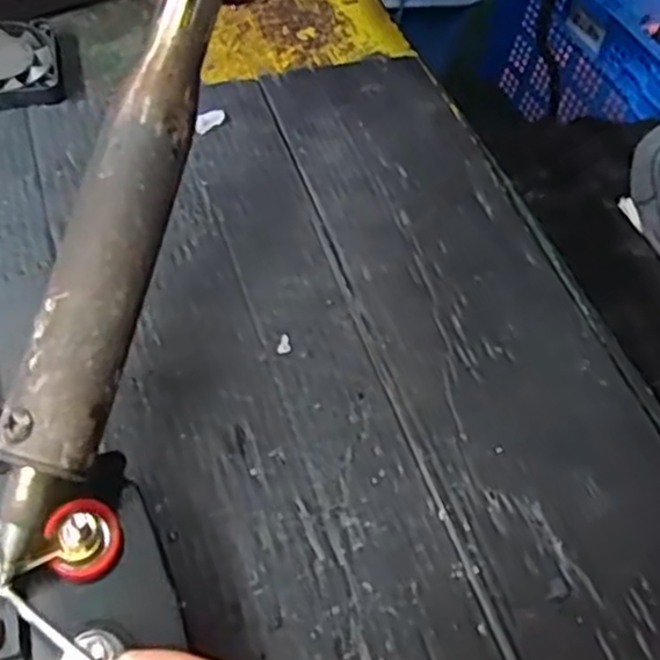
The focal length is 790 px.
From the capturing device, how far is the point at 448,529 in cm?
21.0

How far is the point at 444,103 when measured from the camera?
0.953ft

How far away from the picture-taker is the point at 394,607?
0.650 feet

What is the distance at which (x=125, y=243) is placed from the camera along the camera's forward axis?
6.33 inches

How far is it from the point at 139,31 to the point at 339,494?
7.75 inches

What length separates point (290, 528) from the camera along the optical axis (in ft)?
0.67

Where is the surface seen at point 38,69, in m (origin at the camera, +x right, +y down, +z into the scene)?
(-0.103, -0.092, 0.266)

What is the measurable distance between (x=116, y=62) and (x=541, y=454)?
0.20m

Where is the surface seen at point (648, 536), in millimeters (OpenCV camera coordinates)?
(80, 51, 215)

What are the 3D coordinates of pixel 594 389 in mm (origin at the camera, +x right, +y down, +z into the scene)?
(75, 16, 236)

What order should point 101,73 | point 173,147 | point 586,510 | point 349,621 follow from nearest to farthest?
1. point 173,147
2. point 349,621
3. point 586,510
4. point 101,73

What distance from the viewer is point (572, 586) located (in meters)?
0.21

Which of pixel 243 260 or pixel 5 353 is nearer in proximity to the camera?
pixel 5 353

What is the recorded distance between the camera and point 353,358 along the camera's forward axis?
0.23 metres

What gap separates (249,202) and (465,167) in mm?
77

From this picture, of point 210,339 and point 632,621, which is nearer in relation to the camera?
point 632,621

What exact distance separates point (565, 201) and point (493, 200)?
0.17m

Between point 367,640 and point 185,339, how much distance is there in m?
0.09

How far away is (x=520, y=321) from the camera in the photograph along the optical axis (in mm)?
244

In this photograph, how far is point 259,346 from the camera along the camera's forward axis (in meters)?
0.23

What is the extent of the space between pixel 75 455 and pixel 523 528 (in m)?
0.12

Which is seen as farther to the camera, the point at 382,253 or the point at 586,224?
the point at 586,224

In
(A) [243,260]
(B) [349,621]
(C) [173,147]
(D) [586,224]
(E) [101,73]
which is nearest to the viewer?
(C) [173,147]
